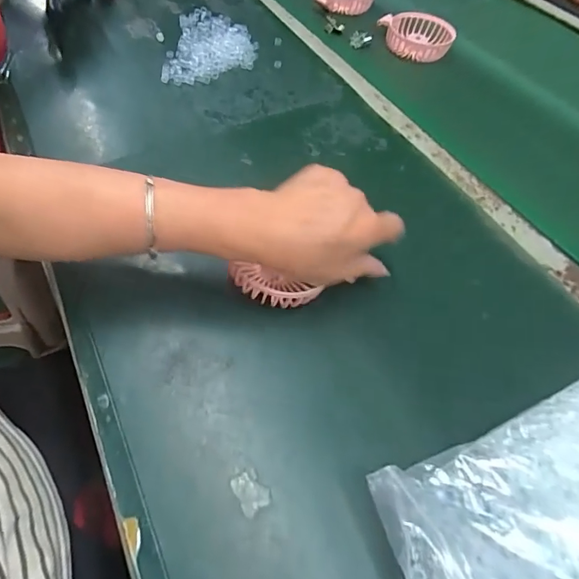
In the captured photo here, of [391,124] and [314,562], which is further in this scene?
[391,124]

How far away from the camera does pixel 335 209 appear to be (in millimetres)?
300

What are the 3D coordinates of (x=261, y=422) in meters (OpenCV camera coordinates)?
(-0.024, 0.090, 0.328)

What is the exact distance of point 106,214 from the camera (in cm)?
27.3

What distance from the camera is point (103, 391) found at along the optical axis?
1.008ft

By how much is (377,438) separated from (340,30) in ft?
1.848

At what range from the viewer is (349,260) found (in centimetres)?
32.1

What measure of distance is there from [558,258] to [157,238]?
0.373 meters

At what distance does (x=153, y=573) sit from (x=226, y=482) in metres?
0.063

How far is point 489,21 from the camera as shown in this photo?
788 millimetres

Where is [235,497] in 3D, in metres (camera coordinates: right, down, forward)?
(-0.039, 0.128, 0.301)

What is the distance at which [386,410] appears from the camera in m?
0.353

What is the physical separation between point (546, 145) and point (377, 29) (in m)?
0.284

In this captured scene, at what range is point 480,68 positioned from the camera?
0.613m

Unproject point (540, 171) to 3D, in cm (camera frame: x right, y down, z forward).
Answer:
(34.1, -17.3, 64.8)

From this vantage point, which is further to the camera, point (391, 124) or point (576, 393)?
point (391, 124)

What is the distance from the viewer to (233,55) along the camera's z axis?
52.2cm

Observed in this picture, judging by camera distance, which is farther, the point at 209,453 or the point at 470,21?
the point at 470,21

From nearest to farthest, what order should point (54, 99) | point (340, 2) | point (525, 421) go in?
point (525, 421)
point (54, 99)
point (340, 2)

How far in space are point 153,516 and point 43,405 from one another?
294mm

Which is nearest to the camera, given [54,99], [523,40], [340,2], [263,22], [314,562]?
[314,562]

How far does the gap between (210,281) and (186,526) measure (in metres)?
0.170

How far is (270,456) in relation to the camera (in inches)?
12.55
